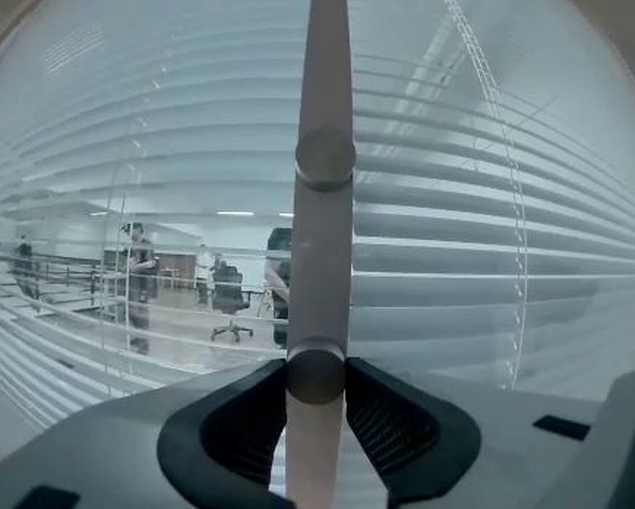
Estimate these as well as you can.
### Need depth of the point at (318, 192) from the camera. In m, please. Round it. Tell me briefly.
0.09 m from the camera.

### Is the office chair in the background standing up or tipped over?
Standing up

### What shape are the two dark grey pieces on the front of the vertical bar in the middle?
They are round, like discs.

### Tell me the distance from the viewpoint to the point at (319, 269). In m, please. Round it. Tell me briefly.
0.09 m, roughly.

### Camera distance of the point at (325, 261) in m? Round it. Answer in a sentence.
Its depth is about 0.09 m.

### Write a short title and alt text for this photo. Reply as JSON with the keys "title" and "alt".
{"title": "Gripper in front of window blinds", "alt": "Dark gripper fingers on either side of a vertical bar, with pale horizontal blinds behind it and people and an office chair in the room beyond."}

